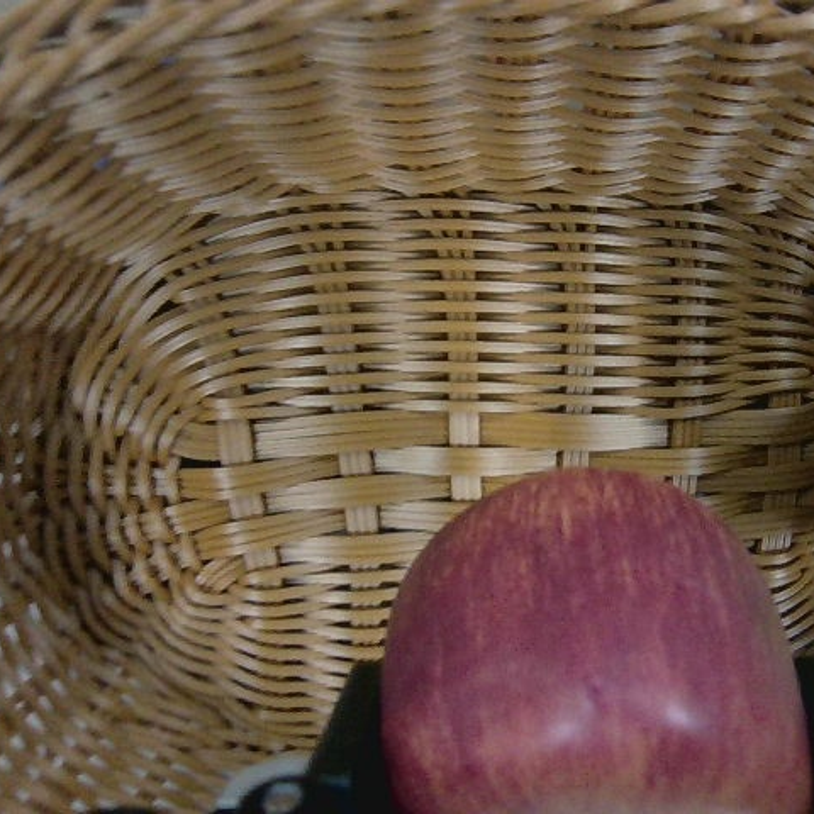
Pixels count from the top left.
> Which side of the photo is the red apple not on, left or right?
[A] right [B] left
B
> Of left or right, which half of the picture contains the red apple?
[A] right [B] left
A
